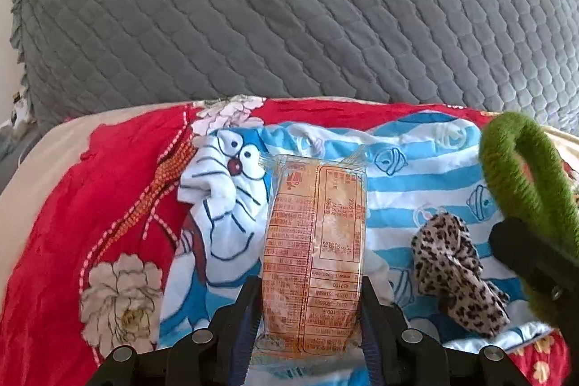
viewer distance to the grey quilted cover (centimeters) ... 29.9
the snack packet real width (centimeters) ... 3.7
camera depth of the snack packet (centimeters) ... 10.0
